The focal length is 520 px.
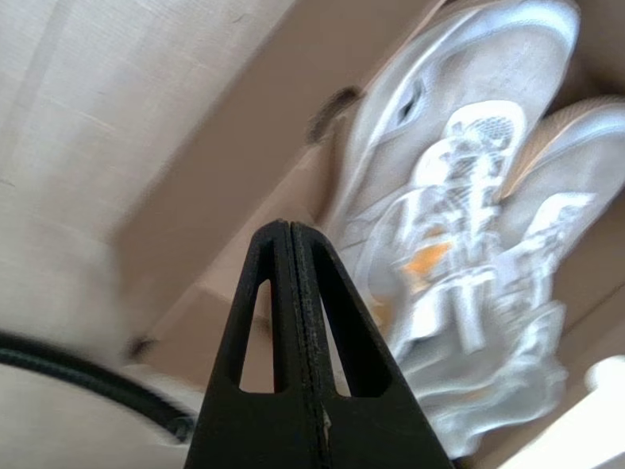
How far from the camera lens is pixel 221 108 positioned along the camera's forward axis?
0.336 metres

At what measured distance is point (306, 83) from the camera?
0.925ft

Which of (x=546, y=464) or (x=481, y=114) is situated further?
(x=546, y=464)

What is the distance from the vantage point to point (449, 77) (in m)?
0.289

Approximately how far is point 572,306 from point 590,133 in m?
0.122

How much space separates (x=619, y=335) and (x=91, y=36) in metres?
0.385

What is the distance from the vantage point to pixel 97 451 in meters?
0.443

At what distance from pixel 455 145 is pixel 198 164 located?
0.497 ft

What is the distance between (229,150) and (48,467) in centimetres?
34.6

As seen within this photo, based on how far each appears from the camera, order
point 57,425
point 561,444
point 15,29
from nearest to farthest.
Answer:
point 15,29 < point 57,425 < point 561,444

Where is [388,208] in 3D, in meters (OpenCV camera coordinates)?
(0.042, -0.015, 0.310)

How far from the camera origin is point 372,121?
278 millimetres

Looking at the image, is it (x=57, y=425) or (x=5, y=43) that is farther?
(x=57, y=425)

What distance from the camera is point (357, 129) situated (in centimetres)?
27.9

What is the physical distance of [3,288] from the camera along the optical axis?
33.4 centimetres

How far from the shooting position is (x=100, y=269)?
36.0 cm

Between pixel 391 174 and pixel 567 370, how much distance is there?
0.195m

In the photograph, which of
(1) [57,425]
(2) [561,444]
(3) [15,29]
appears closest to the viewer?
(3) [15,29]

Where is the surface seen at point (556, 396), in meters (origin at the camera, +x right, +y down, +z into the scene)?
(0.165, 0.111, 0.371)

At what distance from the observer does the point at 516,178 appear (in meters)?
0.338

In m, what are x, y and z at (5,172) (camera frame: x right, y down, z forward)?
(-0.194, -0.040, 0.304)

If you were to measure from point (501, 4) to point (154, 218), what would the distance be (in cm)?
22.9
